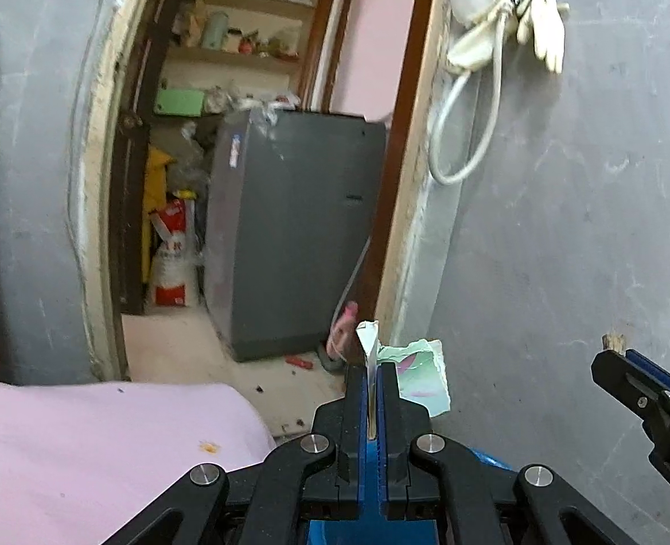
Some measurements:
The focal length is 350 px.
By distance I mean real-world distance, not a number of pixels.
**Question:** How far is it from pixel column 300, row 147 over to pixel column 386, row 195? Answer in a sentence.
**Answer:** distance from pixel column 300, row 147 to pixel column 386, row 195 is roughly 334 millimeters

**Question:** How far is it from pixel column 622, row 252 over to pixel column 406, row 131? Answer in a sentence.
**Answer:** distance from pixel column 622, row 252 to pixel column 406, row 131 is roughly 572 millimeters

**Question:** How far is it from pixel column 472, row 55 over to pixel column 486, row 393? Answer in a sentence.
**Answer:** distance from pixel column 472, row 55 to pixel column 486, row 393 is roughly 776 millimeters

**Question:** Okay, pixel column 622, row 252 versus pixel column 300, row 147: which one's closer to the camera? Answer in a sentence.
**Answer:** Looking at pixel column 622, row 252 and pixel column 300, row 147, what sits nearer the lens is pixel column 622, row 252.

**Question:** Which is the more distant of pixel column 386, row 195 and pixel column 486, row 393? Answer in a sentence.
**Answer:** Measured from the camera, the farther of pixel column 386, row 195 and pixel column 486, row 393 is pixel column 386, row 195.

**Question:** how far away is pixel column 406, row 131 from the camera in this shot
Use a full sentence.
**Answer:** The distance between the camera and pixel column 406, row 131 comes out to 817 millimeters.

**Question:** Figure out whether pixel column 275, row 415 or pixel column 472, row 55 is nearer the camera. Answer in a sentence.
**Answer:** For pixel column 472, row 55 versus pixel column 275, row 415, closer to the camera is pixel column 472, row 55.

